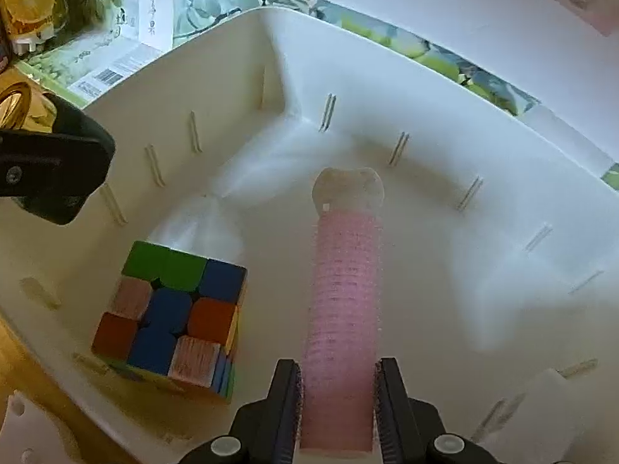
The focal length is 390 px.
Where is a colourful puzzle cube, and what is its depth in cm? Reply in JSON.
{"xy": [171, 320], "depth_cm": 14.4}
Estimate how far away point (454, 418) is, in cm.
20.1
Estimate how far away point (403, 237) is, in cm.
25.3
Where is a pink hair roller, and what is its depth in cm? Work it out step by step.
Position in the image: (342, 317)
Endpoints: (309, 309), (379, 313)
Size in pixels = √((379 − 309)² + (313 − 309)²) = 70 px
Physical size ≈ 2.2 cm
Depth = focal length × physical size ÷ size in pixels = 390 × 2.2 ÷ 70 = 12.3 cm
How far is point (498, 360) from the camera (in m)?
0.224
